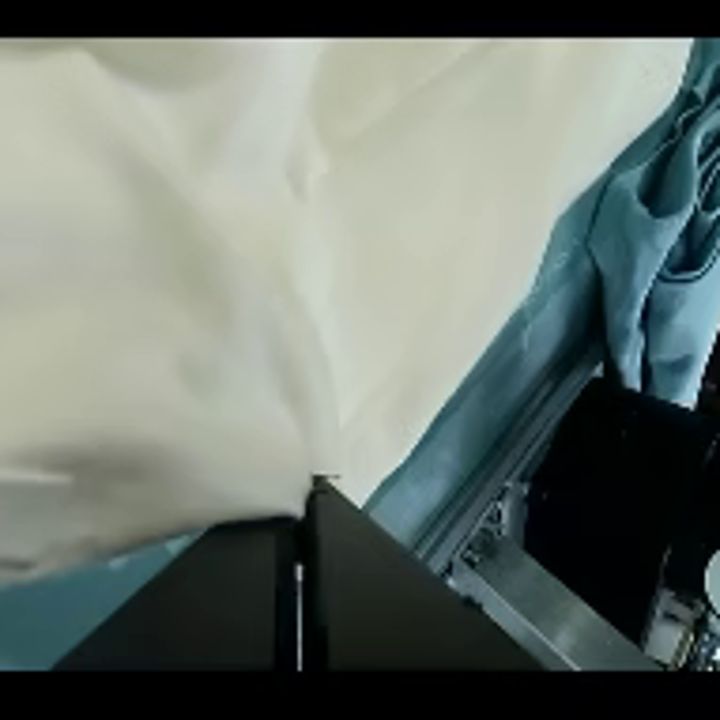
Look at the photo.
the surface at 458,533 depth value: 16.3 inches
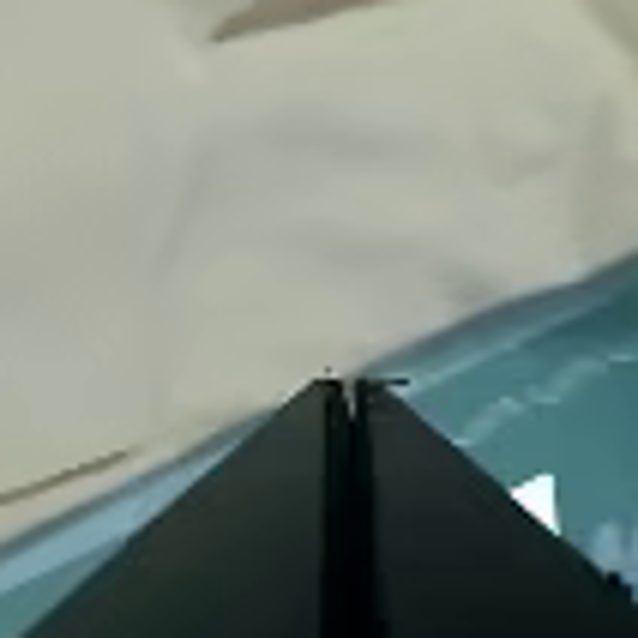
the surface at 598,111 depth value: 16.3 inches
